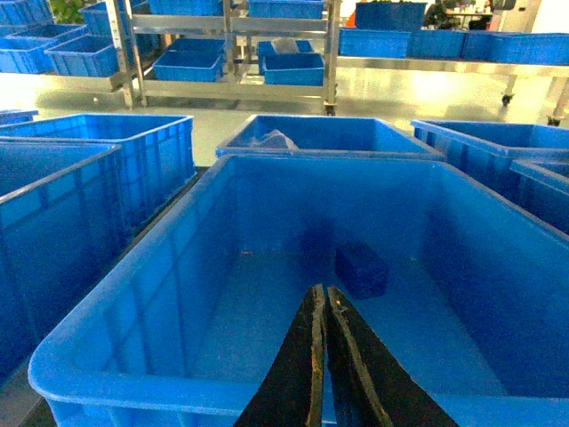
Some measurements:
Q: Which is further into the scene, the spot at (333, 368) or the spot at (190, 157)?
A: That's the spot at (190, 157).
Q: quick check: the spot at (464, 331) or the spot at (310, 404) closer to cam?
A: The spot at (310, 404) is the nearer one.
Q: The spot at (210, 341) and the spot at (100, 287): which one is nearer to the camera?
A: Closer: the spot at (100, 287)
Q: Next, the distance between the spot at (333, 368) and the spot at (310, 404). Round it.
A: Estimated: 3 cm.
Q: does the spot at (352, 380) sit further than 4.4 cm away from the lens
(Y/N)
A: Y
